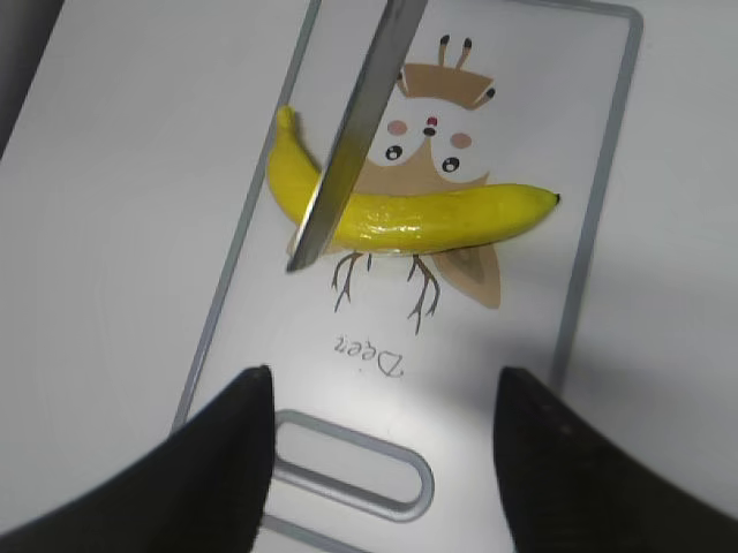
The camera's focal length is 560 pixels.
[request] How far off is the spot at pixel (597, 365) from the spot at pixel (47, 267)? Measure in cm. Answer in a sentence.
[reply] The segment joining the spot at pixel (47, 267) and the spot at pixel (597, 365) has a length of 37.8 cm.
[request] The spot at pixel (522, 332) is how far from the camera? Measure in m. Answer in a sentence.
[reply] Relative to the camera, the spot at pixel (522, 332) sits at a depth of 0.336 m.
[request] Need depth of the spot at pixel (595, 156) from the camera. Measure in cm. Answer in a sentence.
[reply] In camera coordinates, the spot at pixel (595, 156) has a depth of 35.0 cm.
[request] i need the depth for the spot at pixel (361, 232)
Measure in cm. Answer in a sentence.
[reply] The range from the camera to the spot at pixel (361, 232) is 33.6 cm.
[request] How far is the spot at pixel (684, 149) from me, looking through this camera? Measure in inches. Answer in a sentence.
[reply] The spot at pixel (684, 149) lies at roughly 13.5 in from the camera.
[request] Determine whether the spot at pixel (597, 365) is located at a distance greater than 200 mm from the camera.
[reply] yes
